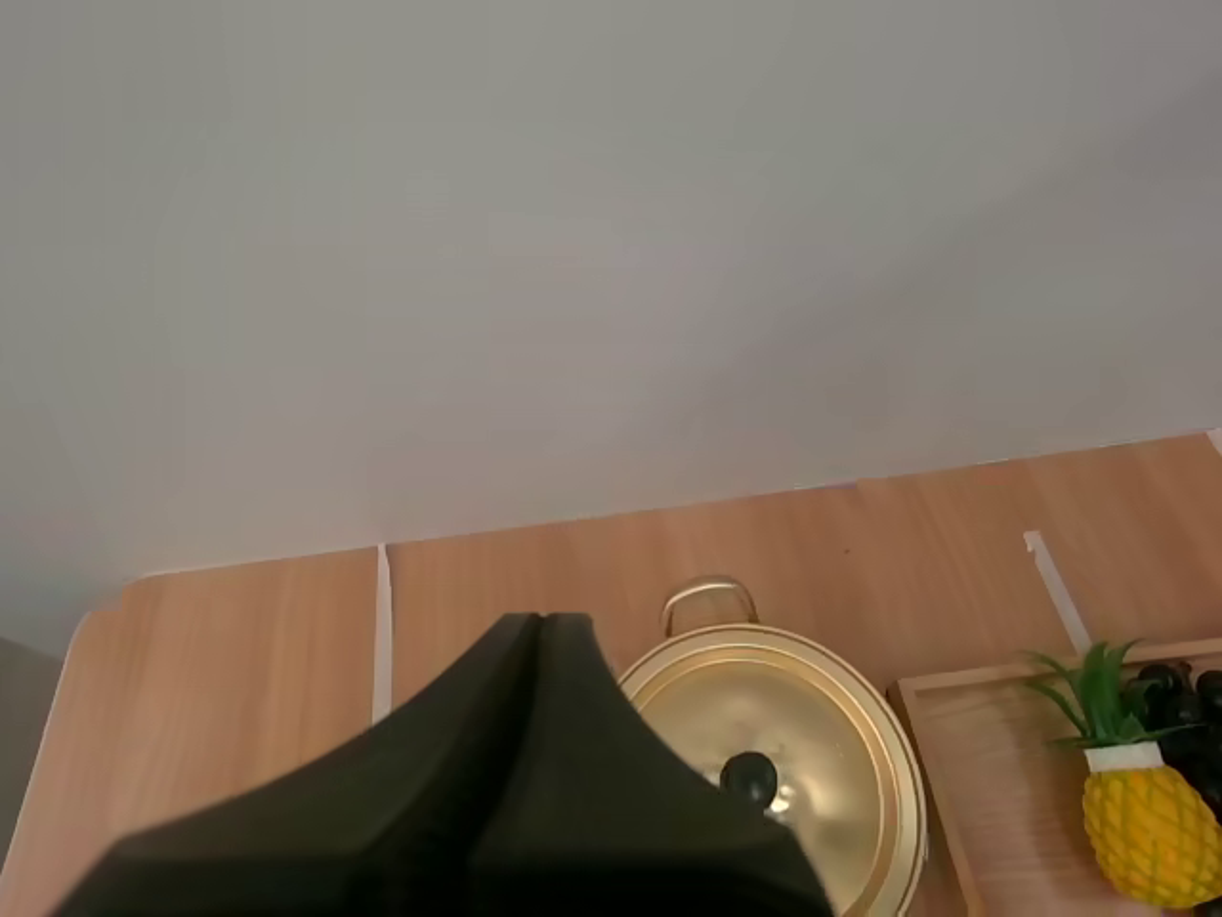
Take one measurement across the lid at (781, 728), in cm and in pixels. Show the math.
True span ≈ 20.7 cm
Opposite edges: (663, 612), (921, 864)
Span in pixels = √((921 - 663)² + (864 - 612)²) = 361 px
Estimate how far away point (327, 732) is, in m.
0.473
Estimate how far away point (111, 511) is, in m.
0.463
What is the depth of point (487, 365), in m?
0.385
